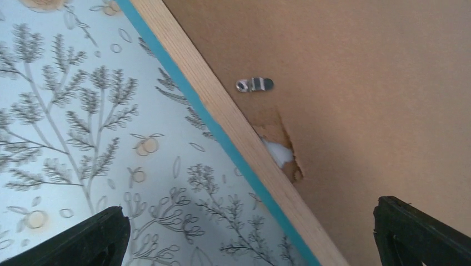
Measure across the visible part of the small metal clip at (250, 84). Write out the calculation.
True span ≈ 2.8 cm
Edge pixels: (236, 86), (273, 83)
Span in the image = √((273 − 236)² + (86 − 83)²) = 37 px
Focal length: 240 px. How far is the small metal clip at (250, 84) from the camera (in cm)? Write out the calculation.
Distance = focal length × true span / span in the image = 240 × 2.8 / 37 = 18.2 cm
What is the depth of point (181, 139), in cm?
15.7
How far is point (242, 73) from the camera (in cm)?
17.6
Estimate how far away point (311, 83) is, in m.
0.189
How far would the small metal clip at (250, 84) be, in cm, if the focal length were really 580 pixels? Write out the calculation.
Distance = focal length × true span / span in the image = 580 × 2.8 / 37 = 43.9 cm
